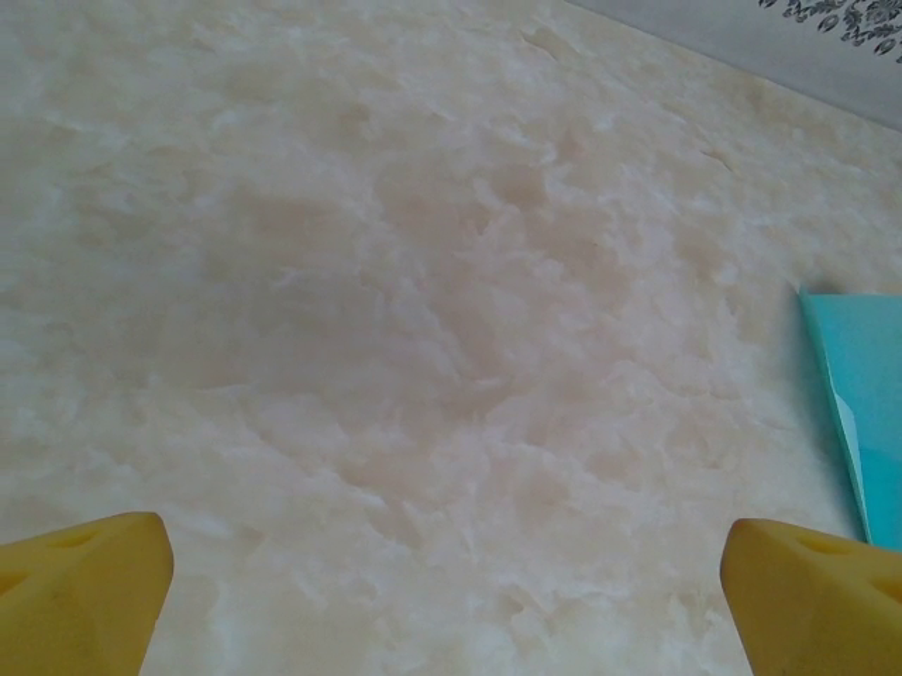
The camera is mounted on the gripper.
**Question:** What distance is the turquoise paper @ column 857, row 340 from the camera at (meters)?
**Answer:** approx. 0.341 metres

